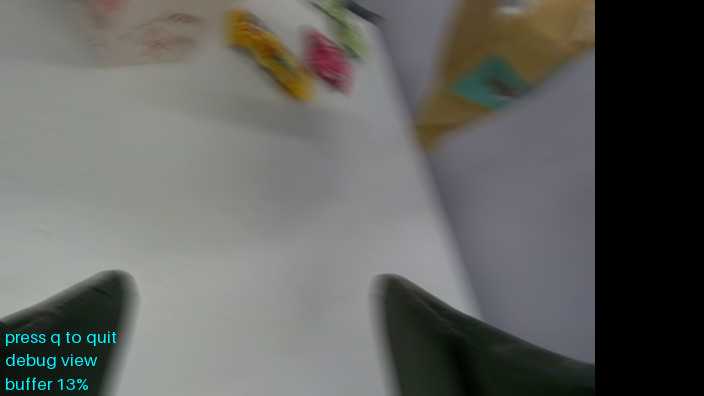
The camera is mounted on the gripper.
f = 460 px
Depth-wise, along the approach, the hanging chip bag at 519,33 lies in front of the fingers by 0.24 m.
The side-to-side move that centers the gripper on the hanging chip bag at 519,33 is 0.19 m to the right.
